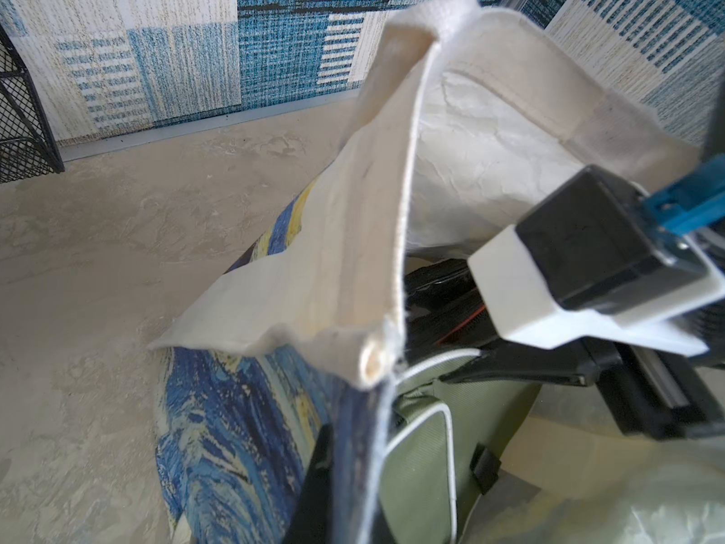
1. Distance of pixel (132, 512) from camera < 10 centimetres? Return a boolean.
false
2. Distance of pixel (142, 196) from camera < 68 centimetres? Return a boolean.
true
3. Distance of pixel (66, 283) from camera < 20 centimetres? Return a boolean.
false
